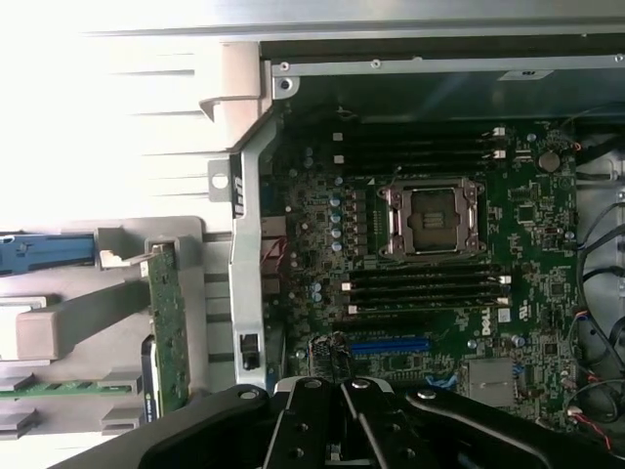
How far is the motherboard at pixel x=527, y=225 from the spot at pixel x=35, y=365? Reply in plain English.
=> The vector from the motherboard at pixel x=527, y=225 to the spot at pixel x=35, y=365 has a length of 489 mm.
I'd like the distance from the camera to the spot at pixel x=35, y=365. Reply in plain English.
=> The distance from the camera to the spot at pixel x=35, y=365 is 362 mm.
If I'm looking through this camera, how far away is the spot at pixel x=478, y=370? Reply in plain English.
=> The estimated depth of the spot at pixel x=478, y=370 from the camera is 364 mm.
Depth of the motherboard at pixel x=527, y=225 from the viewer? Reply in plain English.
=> Seen from the camera, the motherboard at pixel x=527, y=225 lies at a depth of 366 mm.
